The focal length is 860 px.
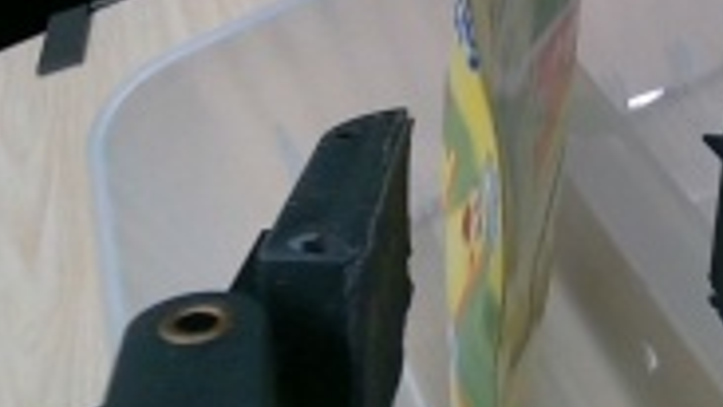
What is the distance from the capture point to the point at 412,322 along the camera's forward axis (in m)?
0.270

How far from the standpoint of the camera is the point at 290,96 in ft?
0.876

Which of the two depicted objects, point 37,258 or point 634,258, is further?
point 37,258

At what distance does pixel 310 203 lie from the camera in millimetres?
81

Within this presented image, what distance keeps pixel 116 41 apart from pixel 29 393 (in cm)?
17.9

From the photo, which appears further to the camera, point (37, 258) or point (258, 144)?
point (37, 258)

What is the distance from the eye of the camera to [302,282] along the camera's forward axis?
0.072m

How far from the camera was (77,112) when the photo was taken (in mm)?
391

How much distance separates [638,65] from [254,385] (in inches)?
9.68

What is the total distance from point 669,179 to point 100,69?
0.265 m

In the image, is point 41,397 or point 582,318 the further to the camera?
point 41,397

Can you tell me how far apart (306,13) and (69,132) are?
175mm

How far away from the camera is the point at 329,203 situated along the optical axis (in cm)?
8.1

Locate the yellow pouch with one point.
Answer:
(503, 37)

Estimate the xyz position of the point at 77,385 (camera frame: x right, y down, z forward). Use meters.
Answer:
(-0.089, 0.057, 0.298)

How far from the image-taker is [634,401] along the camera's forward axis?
0.229 metres

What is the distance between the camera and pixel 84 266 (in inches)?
13.04

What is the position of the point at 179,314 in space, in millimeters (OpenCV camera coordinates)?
(-14, 9, 72)
